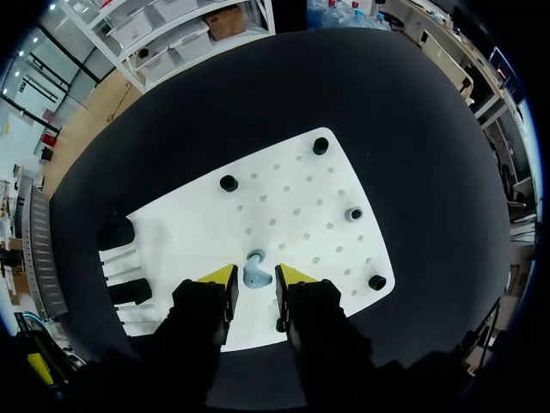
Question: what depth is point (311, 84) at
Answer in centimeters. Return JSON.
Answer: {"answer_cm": 16.6}

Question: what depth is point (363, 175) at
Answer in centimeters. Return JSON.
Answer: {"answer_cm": 14.2}

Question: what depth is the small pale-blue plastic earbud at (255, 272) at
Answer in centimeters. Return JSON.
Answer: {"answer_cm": 10.2}

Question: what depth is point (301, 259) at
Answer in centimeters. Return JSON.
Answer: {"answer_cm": 13.0}

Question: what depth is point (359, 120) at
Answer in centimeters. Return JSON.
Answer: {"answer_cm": 15.2}

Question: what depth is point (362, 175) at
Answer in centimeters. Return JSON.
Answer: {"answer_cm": 14.2}

